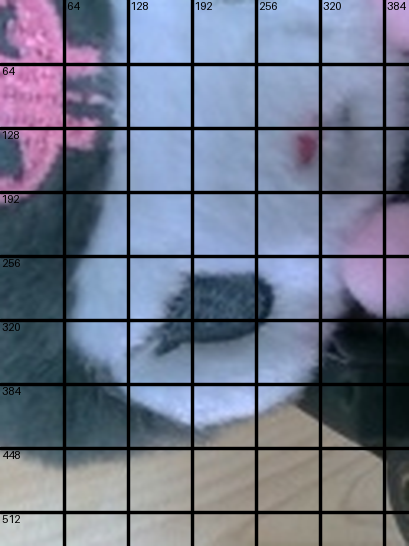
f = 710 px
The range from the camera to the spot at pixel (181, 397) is 3 inches.
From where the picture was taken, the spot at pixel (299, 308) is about 3 inches away.
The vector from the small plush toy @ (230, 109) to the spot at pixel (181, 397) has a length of 1 inch.
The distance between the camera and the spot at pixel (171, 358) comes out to 3 inches.
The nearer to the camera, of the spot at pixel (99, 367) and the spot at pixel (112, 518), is the spot at pixel (99, 367).
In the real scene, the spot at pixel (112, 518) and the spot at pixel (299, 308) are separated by 5 inches, point to point.
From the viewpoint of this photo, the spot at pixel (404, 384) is 3 inches away.
